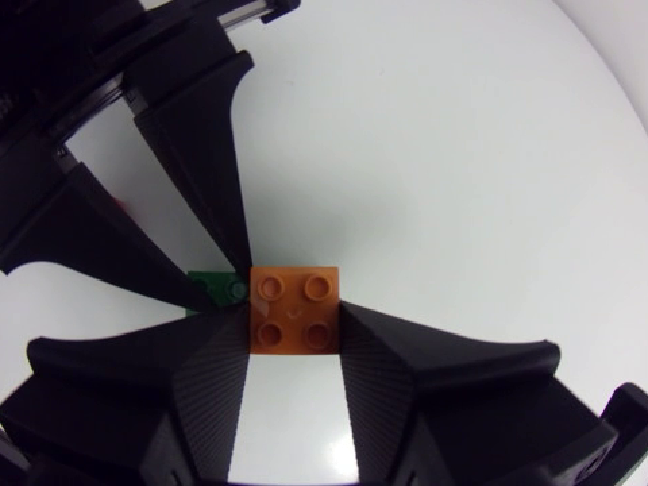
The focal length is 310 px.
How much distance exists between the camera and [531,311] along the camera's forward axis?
0.531 feet

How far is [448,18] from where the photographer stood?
0.20 metres

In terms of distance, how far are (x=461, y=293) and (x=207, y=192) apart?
14.0 cm

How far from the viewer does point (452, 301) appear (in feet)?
0.52

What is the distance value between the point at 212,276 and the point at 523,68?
0.30 metres

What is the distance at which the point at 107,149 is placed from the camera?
15.2 cm

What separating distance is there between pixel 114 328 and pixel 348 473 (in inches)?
5.96

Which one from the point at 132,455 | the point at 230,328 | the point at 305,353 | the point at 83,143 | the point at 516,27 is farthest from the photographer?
the point at 516,27

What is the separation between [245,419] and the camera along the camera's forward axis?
0.14 meters

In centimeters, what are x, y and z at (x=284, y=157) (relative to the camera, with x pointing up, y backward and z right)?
(4.7, -16.2, -2.1)

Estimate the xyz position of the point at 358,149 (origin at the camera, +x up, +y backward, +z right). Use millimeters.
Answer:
(53, -167, 20)

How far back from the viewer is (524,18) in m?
0.23

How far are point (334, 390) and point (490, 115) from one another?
0.673ft

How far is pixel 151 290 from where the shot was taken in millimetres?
82

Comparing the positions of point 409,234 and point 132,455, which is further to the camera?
point 409,234

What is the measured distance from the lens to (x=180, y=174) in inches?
3.70

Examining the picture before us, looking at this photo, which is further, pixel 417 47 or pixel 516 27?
pixel 516 27
